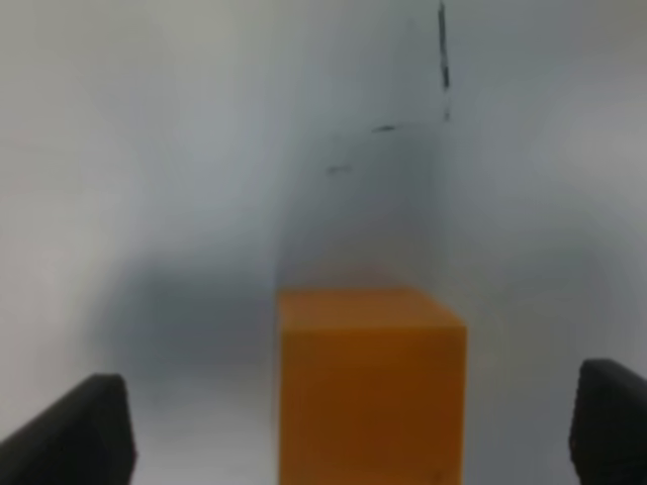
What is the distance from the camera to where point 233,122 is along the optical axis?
0.159 meters

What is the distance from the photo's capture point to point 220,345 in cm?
16.3

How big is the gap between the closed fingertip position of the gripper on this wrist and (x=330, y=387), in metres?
0.005

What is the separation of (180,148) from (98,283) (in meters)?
0.040

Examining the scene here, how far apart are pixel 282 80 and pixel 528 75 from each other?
6.6cm

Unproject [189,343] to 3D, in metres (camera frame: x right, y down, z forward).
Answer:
(-0.036, 0.026, 0.162)

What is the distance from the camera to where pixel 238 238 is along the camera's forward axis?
6.36 inches

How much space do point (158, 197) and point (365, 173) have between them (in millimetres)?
54

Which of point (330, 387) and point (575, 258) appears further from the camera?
point (575, 258)

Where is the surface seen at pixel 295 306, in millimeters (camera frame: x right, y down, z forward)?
(-7, 15, 147)

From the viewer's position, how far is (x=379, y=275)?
16.7 centimetres

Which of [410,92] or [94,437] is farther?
[410,92]

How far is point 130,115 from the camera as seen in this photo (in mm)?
156

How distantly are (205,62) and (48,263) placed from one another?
0.064 m

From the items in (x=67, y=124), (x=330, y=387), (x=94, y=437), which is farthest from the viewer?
(x=67, y=124)

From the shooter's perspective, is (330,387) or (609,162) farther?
(609,162)

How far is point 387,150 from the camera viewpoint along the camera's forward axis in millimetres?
164

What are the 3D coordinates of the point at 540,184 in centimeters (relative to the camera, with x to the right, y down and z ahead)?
(5.9, -1.6, 16.9)

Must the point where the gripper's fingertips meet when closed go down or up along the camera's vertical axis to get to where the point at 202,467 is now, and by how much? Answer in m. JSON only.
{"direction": "down", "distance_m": 0.030}

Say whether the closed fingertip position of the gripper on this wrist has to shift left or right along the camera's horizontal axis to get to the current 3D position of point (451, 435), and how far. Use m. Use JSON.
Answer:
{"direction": "right", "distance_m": 0.024}

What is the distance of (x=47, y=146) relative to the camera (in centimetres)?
15.4

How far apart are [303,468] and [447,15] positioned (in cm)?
11.8

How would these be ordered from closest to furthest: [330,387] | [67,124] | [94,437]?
[94,437] < [330,387] < [67,124]

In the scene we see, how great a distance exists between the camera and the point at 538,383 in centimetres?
17.4

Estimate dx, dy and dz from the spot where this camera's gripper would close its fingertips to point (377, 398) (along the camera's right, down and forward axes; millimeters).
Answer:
(8, 2, 6)

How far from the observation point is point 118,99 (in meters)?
0.155

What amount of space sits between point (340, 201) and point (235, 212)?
2.8 cm
